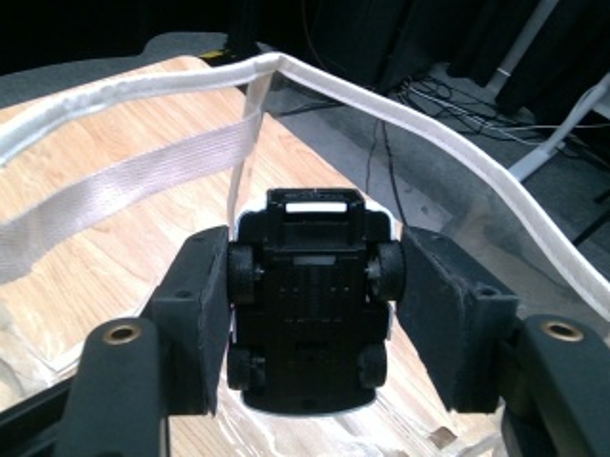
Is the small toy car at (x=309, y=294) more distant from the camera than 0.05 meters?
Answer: yes
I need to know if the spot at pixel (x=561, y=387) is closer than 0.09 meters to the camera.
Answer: yes
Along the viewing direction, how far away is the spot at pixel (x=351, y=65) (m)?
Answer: 1.603 meters
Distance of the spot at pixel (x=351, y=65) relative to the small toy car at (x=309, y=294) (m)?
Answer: 1.645 meters
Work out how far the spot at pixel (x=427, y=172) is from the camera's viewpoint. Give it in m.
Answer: 1.516 meters
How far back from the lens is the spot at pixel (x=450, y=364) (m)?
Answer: 0.076 meters
